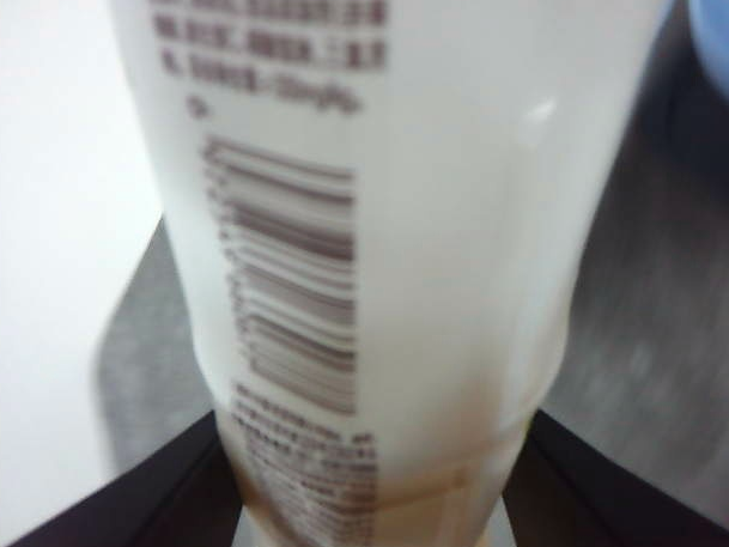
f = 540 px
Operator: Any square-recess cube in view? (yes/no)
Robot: no
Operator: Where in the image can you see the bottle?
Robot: (389, 220)
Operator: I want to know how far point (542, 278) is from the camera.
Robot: 228 millimeters
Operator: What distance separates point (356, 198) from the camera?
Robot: 81 millimeters
